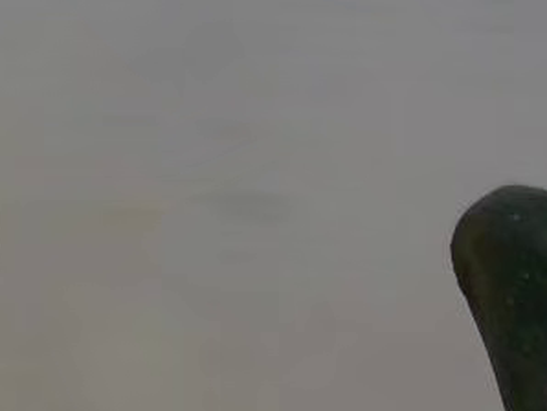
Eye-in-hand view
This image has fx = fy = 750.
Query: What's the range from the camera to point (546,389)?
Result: 8.6 centimeters.
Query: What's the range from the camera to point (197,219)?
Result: 34.4 centimeters.
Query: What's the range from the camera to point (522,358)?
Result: 9.1 centimeters.
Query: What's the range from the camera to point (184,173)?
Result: 33.3 centimeters.
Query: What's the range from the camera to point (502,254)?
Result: 9.6 centimeters.
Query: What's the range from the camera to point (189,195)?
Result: 33.8 centimeters.
